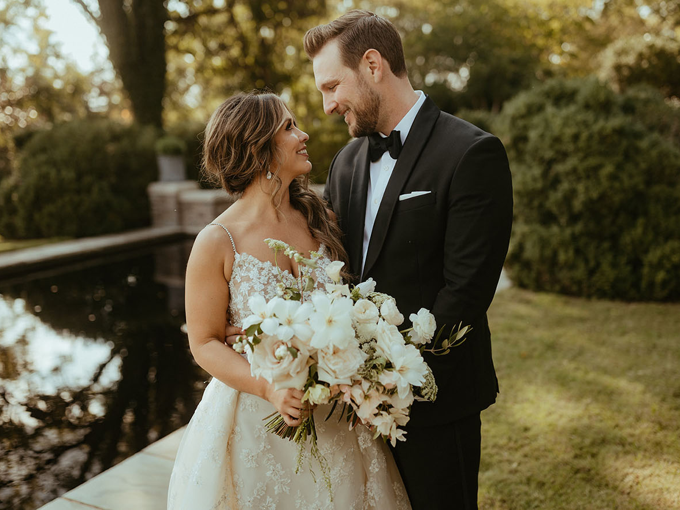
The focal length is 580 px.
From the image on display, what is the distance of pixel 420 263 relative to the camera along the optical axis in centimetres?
193

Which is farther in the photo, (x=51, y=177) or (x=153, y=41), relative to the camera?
(x=153, y=41)

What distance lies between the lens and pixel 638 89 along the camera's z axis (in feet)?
24.2

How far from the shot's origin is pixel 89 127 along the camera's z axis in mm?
12798

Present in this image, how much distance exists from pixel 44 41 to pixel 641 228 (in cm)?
2291

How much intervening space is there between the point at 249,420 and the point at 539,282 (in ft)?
18.4

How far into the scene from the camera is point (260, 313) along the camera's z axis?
1432mm

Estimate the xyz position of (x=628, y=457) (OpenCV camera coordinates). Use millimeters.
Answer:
(1644, 1153, 3284)

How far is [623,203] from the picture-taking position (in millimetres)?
6233

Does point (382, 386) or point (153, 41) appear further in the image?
point (153, 41)

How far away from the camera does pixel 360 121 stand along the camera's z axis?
2.16m

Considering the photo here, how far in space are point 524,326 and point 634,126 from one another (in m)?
2.68

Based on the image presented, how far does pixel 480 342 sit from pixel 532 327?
3.84 meters

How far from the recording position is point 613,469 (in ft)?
10.4

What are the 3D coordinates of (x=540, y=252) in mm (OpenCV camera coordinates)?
(2304, -33, 6642)

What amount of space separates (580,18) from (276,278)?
929 inches

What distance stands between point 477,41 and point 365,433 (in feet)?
64.0

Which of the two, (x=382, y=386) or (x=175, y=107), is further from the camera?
(x=175, y=107)

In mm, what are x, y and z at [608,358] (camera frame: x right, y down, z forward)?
(2209, 857, 4749)

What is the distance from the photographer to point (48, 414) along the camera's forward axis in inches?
179

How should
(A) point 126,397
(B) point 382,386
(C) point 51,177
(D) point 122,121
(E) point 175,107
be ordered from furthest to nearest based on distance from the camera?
(E) point 175,107 > (D) point 122,121 > (C) point 51,177 > (A) point 126,397 > (B) point 382,386

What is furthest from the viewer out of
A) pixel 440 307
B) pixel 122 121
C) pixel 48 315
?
pixel 122 121

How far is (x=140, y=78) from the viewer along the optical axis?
14.9m
